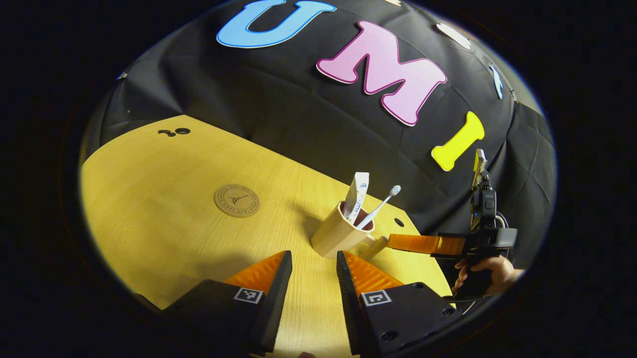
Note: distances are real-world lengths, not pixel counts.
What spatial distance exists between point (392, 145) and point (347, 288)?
0.50 metres

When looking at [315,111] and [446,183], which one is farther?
[446,183]

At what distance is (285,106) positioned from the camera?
1.321 feet

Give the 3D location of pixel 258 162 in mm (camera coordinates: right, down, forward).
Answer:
(-171, -66, 428)

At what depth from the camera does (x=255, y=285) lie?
0.08m

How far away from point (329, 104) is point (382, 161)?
279 mm

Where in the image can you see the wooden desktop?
[164,209]

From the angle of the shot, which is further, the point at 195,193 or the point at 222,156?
the point at 222,156

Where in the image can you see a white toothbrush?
(382, 204)

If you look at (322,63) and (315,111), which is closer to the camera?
(322,63)

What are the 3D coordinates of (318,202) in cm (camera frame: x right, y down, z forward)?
(0.0, 5.8, 41.2)

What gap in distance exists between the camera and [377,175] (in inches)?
21.86

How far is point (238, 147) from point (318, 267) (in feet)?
1.41

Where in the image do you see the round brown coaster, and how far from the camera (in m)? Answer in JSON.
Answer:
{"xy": [237, 200], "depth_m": 0.274}

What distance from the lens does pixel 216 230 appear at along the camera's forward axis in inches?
7.78

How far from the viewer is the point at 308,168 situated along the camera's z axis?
56.3 centimetres

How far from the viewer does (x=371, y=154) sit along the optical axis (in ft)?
1.63

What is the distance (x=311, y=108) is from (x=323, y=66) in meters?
0.15

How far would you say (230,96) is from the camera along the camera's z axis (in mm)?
370

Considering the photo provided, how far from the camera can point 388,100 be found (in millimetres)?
369

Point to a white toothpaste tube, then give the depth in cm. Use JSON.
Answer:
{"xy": [358, 195], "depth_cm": 23.1}

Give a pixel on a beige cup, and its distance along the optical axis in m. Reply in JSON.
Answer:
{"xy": [334, 237], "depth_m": 0.243}
